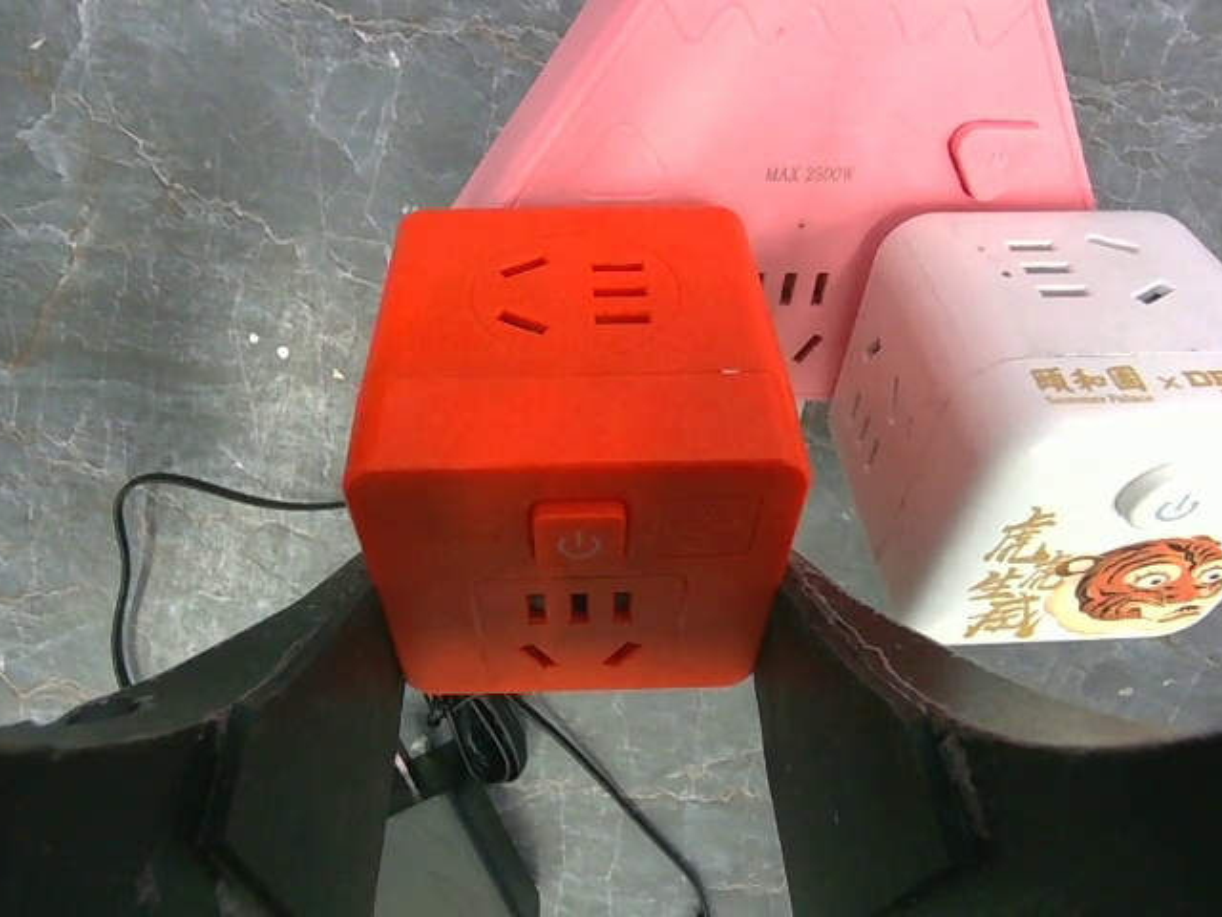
Q: Which vertical rule-of-thirds line is the white charger at pixel [1098, 430] farther from: right or left?
A: left
Q: The white charger at pixel [1098, 430] should sit in the middle of the final image. Trimming is not allowed, only adding canvas: which side, left or right?
A: right
